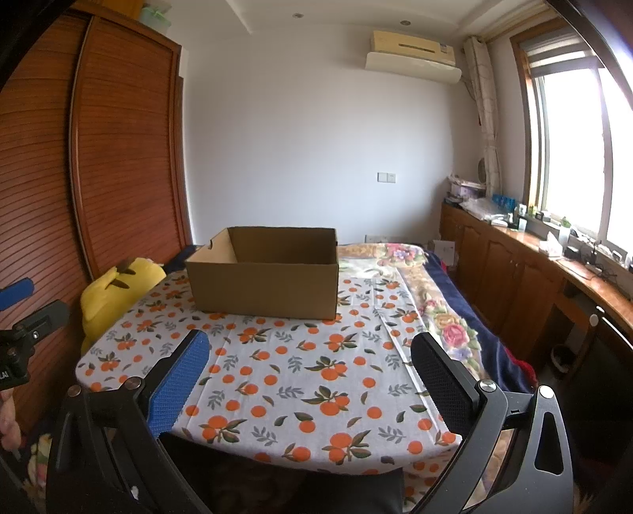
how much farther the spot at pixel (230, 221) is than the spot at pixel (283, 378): 2.01 m
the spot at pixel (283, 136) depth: 1.99 m
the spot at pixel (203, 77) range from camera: 1.74 m
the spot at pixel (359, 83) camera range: 1.72 m
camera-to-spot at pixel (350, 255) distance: 1.47 m
